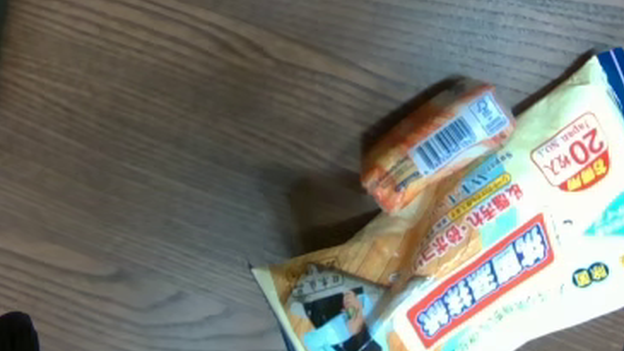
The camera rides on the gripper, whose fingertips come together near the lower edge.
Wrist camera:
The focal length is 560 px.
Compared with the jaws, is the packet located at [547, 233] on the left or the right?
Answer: Right.
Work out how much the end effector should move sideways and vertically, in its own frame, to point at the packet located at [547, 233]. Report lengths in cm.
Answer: Right: 12 centimetres, then down: 9 centimetres.
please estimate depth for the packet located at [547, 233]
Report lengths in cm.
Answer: 28 centimetres.
